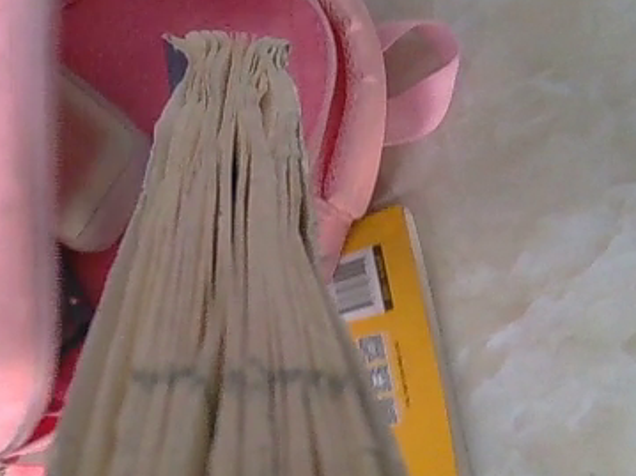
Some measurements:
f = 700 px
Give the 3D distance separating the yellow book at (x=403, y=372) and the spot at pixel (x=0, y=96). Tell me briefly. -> Best guess: 20.8 centimetres.
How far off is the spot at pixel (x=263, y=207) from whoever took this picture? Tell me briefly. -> About 7.3 centimetres from the camera.
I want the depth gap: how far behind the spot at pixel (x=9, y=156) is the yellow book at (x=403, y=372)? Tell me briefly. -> My estimate is 8.7 centimetres.
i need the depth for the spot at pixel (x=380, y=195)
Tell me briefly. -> It's roughly 37.2 centimetres from the lens.
